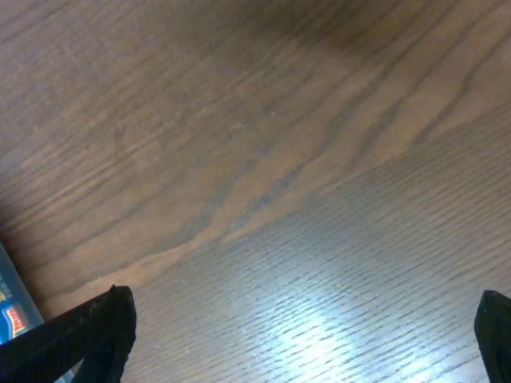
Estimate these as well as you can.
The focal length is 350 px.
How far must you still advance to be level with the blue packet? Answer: I'd say 10.7 cm.
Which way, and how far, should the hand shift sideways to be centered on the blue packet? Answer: Maybe 20.9 cm to the left.
